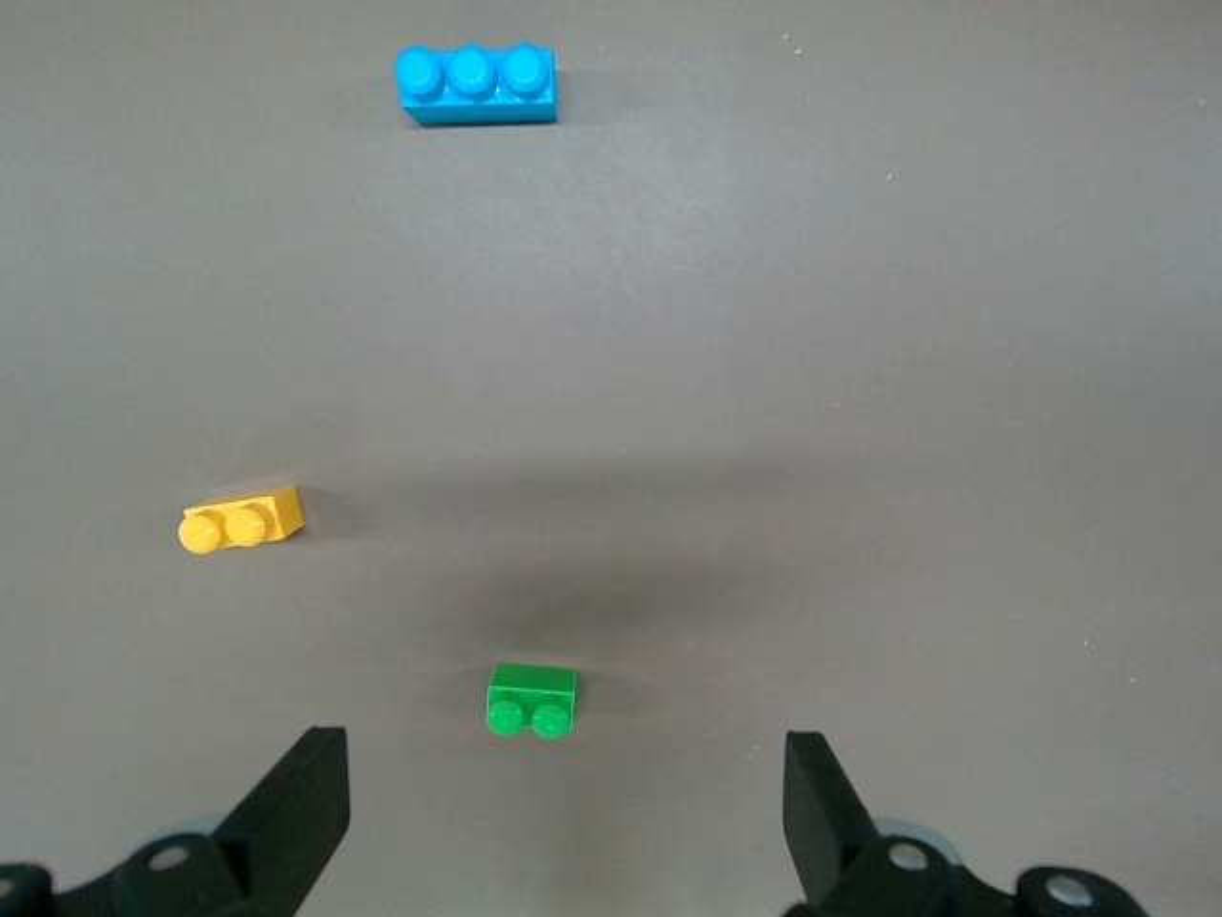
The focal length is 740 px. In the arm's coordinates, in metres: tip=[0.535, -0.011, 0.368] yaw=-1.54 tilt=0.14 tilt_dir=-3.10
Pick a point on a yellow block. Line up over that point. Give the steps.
Yellow block: at (243, 520)
Spot straight below the gripper: (600, 435)
Gap right in the image ≈ -0.236 m
Gap up in the image ≈ -0.041 m
Image right, in the arm's axes = (cos(yaw), sin(yaw)) = (cos(-1.54), sin(-1.54)) = (0.031, -1.000)
Image up, in the arm's axes = (-sin(yaw), cos(yaw)) = (1.000, 0.031)
Move = gap right × image right + gap up × image up = -0.236 × (0.031, -1.000) + (-0.041) × (1.000, 0.031) = (-0.048, 0.235) m
Target = tip + move = (0.535, -0.011) + (-0.048, 0.235) = (0.487, 0.224) m
Length of the move = √((-0.048)² + 0.235²) = 0.240 m
Lined up before the move (within 0.02 m)? 0.240 ≥ 0.02, so no
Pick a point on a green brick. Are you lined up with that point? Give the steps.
Green brick: at (527, 696)
Spot straight below the gripper: (600, 435)
Gap right in the image ≈ -0.057 m
Gap up in the image ≈ -0.179 m
Image right, in the arm's axes = (cos(yaw), sin(yaw)) = (cos(-1.54), sin(-1.54)) = (0.031, -1.000)
Image up, in the arm's axes = (-sin(yaw), cos(yaw)) = (1.000, 0.031)
Move = gap right × image right + gap up × image up = -0.057 × (0.031, -1.000) + (-0.179) × (1.000, 0.031) = (-0.181, 0.051) m
Target = tip + move = (0.535, -0.011) + (-0.181, 0.051) = (0.354, 0.040) m
Length of the move = √((-0.181)² + 0.051²) = 0.188 m
Lined up (within 0.02 m)? 0.188 ≥ 0.02, so no
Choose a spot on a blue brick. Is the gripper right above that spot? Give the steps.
Blue brick: at (472, 85)
Spot straight below the gripper: (600, 435)
Gap right in the image ≈ -0.069 m
Gap up in the image ≈ 0.222 m
Image right, in the arm's axes = (cos(yaw), sin(yaw)) = (cos(-1.54), sin(-1.54)) = (0.031, -1.000)
Image up, in the arm's axes = (-sin(yaw), cos(yaw)) = (1.000, 0.031)
Move = gap right × image right + gap up × image up = -0.069 × (0.031, -1.000) + 0.222 × (1.000, 0.031) = (0.220, 0.076) m
Target = tip + move = (0.535, -0.011) + (0.220, 0.076) = (0.755, 0.065) m
Length of the move = √(0.220² + 0.076²) = 0.233 m
Lined up (within 0.02 m)? 0.233 ≥ 0.02, so no
